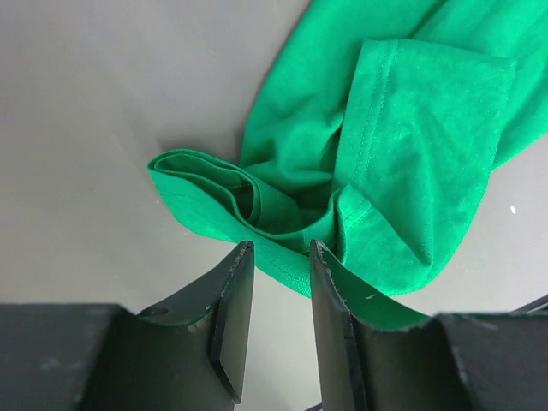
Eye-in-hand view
<question>What's the camera depth reading for the surface at (210, 70)? No need to be exact. Reply in plain English.</question>
<answer>That's 195 millimeters.</answer>
<question>What's the camera depth reading for the surface at (289, 223)? No need to be exact. Reply in plain English.</question>
<answer>That's 194 millimeters.</answer>
<question>What's the camera depth reading for the surface at (437, 124)? No need to be exact. Reply in plain English.</question>
<answer>That's 190 millimeters.</answer>
<question>What's the camera depth reading for the surface at (248, 216)? No need to be exact. Reply in plain English.</question>
<answer>That's 186 millimeters.</answer>
<question>What's the camera depth reading for the surface at (89, 180)? No need to be exact. Reply in plain English.</question>
<answer>That's 214 millimeters.</answer>
